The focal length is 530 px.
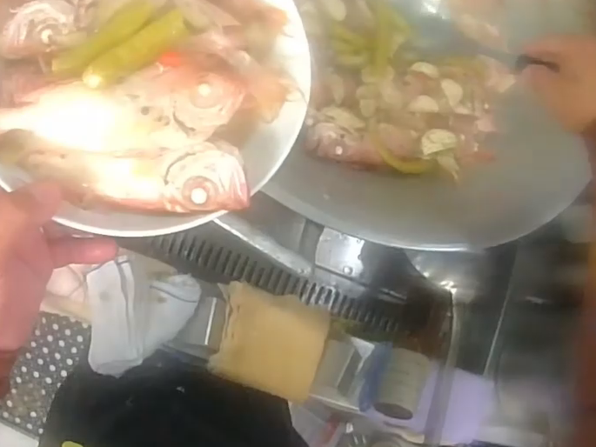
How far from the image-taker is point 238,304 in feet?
1.853

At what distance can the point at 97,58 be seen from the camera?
10.05 inches

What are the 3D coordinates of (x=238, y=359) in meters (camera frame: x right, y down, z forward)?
(-0.064, 0.149, 0.567)

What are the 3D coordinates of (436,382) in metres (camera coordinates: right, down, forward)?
(0.173, 0.196, 0.626)

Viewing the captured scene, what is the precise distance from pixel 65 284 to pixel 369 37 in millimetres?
403

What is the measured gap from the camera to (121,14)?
262 millimetres

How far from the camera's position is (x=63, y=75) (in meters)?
0.255

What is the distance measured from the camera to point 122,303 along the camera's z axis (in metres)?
0.505

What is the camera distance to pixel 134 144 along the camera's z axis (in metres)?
0.289

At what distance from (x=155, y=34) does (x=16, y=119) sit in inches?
3.51

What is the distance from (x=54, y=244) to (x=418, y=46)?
40.6 centimetres

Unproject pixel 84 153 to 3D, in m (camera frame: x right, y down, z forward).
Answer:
(-0.123, -0.041, 0.288)

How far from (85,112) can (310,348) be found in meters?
0.397

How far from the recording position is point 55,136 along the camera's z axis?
0.273 meters

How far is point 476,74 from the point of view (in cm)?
55.1

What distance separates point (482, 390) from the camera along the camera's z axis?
0.671m
